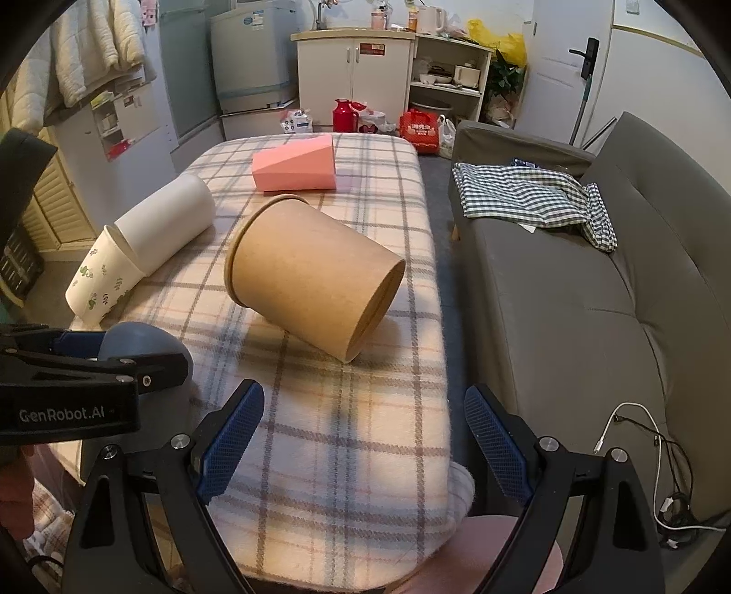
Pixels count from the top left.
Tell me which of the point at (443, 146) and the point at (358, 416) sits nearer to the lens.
point at (358, 416)
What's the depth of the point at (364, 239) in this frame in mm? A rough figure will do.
161
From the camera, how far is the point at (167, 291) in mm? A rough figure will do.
223
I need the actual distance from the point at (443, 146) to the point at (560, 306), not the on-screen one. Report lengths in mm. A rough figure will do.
1401
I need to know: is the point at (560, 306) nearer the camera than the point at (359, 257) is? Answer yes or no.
No
